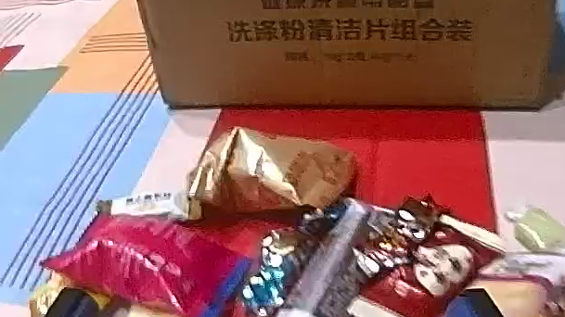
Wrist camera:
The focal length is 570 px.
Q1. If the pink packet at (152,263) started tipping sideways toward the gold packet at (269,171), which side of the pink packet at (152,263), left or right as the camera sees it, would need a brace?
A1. right

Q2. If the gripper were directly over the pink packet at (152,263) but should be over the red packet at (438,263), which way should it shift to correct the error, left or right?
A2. right

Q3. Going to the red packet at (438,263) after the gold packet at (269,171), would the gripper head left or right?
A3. right

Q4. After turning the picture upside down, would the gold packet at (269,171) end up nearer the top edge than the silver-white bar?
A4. no

